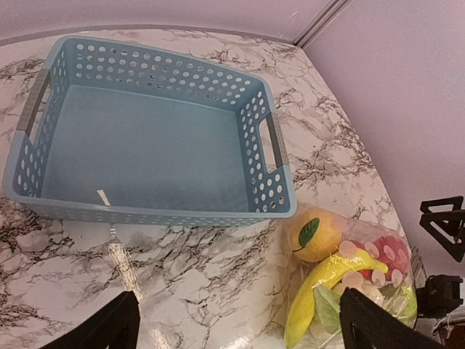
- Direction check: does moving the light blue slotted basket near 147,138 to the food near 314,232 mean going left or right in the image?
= right
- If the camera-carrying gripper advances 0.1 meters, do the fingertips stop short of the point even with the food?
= yes
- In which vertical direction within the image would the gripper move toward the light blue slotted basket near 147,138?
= up
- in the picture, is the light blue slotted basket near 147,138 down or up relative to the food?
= up
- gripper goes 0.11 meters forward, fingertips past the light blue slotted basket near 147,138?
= no
